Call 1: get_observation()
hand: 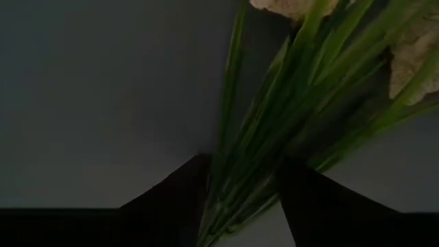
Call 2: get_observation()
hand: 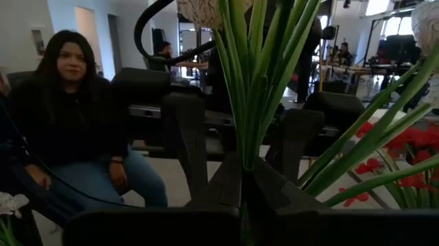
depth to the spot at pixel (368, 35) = 439.9 cm
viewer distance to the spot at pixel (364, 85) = 419.3 cm
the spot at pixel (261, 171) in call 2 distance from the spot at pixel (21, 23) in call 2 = 542.1 cm
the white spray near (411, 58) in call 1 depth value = 8.1 cm
